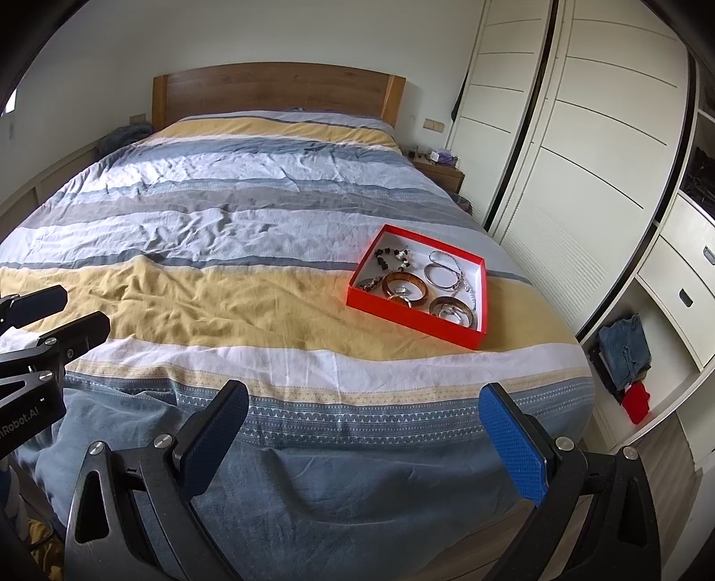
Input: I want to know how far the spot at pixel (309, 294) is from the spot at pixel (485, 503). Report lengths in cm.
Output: roughly 36.5 centimeters
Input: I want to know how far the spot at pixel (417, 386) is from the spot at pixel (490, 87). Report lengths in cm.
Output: roughly 200.7 centimeters
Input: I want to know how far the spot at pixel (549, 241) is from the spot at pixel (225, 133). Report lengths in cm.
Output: roughly 175.7 centimeters
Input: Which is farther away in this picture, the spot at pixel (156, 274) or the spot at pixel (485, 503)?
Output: the spot at pixel (156, 274)
